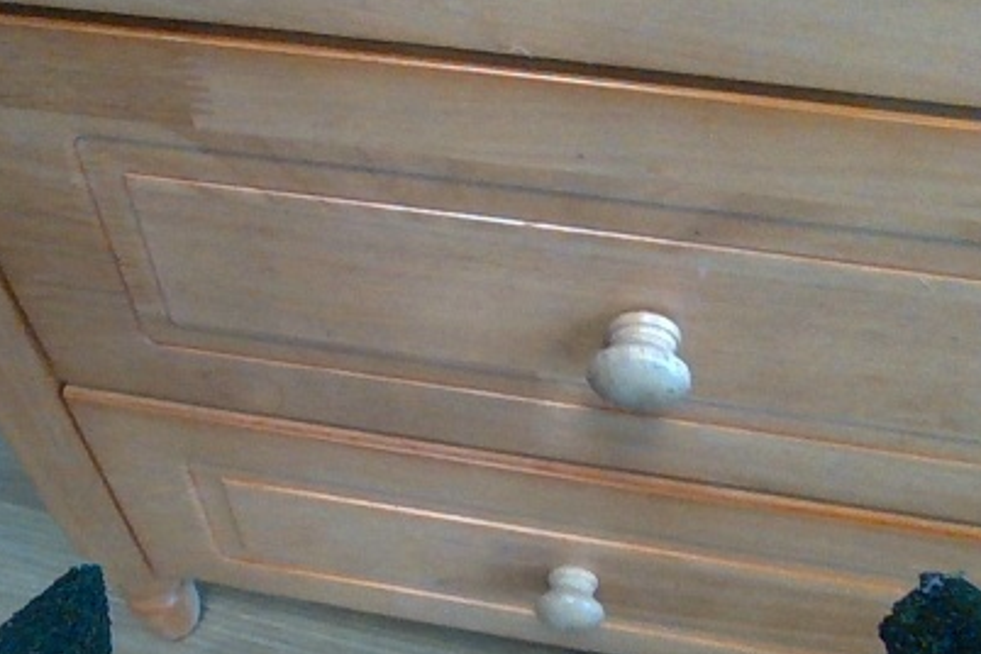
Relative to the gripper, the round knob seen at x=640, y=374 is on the right.
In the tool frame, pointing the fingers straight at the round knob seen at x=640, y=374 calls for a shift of 4.8 centimeters to the right and 4.6 centimeters down.
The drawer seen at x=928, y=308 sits 17.4 centimeters from the gripper's fingertips.
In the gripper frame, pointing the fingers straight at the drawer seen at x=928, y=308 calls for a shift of 11.4 centimeters to the right and 2.9 centimeters down.
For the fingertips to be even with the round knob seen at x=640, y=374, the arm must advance 12.9 centimeters.
